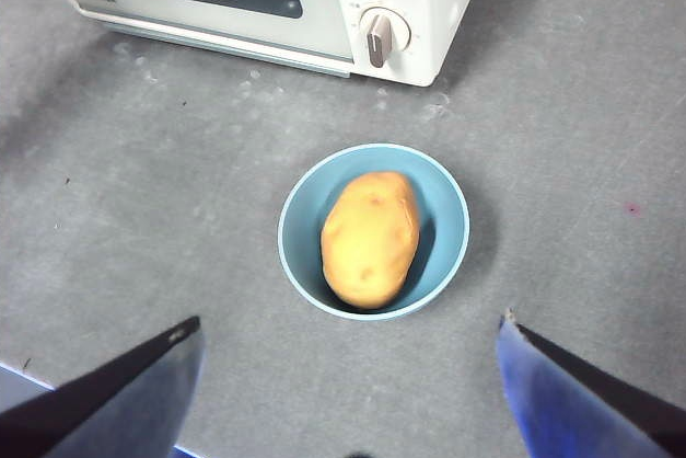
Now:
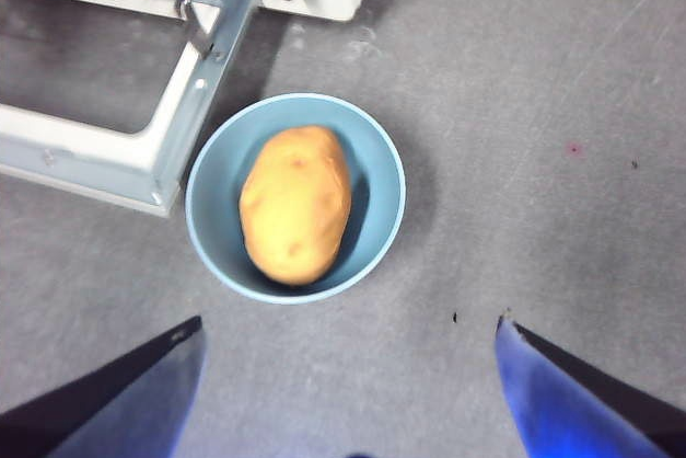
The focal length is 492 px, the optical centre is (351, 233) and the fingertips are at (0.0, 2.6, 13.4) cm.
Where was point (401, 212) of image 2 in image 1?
[462, 252]
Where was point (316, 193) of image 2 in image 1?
[389, 227]
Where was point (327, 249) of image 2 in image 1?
[395, 278]
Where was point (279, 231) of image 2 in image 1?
[354, 258]
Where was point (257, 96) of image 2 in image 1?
[343, 146]
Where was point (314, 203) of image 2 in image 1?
[387, 235]
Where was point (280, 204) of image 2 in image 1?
[357, 234]
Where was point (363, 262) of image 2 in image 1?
[425, 292]
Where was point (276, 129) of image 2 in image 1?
[358, 173]
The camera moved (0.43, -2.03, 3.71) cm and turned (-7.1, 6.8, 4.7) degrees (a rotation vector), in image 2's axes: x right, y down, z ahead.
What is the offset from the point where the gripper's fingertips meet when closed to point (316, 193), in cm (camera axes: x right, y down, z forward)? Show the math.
Same point in image 1: (389, 227)
Lens distortion: small
Without the rotation = (389, 227) rotated by (7.1, -6.8, -4.7) degrees = (327, 165)
Parallax in y = 165 - 193 = -28 px
Pixels from centre = 165 - 233 = -68 px
Depth = (focal length * move down - pixels from centre * move ahead) / parallax = (492 * (-2.03) - (-68) * 3.71) / (-28) = (-998.76 - (-252.28)) / (-28) = -746.48 / (-28) = 26.7 cm
Right of the camera = (x - centre x) * depth / focal length = (316 - 351) * 26.7 / 492 = -1.9 cm
Down from the camera = (y - centre y) * depth / focal length = (193 - 233) * 26.7 / 492 = -2.2 cm
From the fingertips = (right, down, depth) - fingertips = (-1.9, -2.2, 26.7) - (0.0, 2.6, 13.4) = (-1.9, -4.8, 13.3) cm
Is that point where the fingertips would close? no
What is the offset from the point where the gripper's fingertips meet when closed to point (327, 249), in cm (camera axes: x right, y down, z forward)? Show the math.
Same point in image 1: (395, 278)
Lens distortion: small
Without the rotation = (395, 278) rotated by (7.1, -6.8, -4.7) degrees = (337, 216)
Parallax in y = 216 - 249 = -33 px
Pixels from centre = 216 - 233 = -17 px
Depth = (focal length * move down - pixels from centre * move ahead) / parallax = (492 * (-2.03) - (-17) * 3.71) / (-33) = (-998.76 - (-63.07)) / (-33) = -935.69 / (-33) = 28.4 cm
Right of the camera = (x - centre x) * depth / focal length = (327 - 351) * 28.4 / 492 = -1.4 cm
Down from the camera = (y - centre y) * depth / focal length = (249 - 233) * 28.4 / 492 = 0.9 cm
From the fingertips = (right, down, depth) - fingertips = (-1.4, 0.9, 28.4) - (0.0, 2.6, 13.4) = (-1.4, -1.7, 15.0) cm
Is that point where the fingertips would close? no
